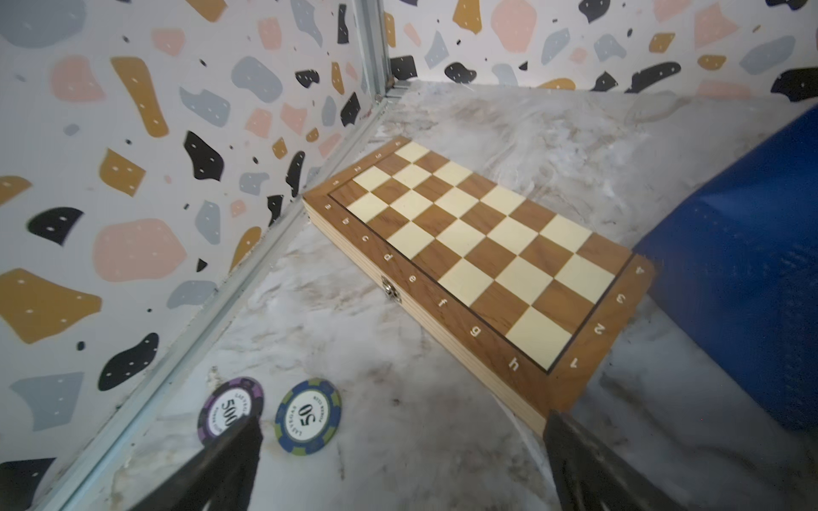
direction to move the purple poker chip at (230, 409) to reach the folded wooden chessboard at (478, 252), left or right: right
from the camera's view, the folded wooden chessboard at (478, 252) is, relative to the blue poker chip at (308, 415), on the right.
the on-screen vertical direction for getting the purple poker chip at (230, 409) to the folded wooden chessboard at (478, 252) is up
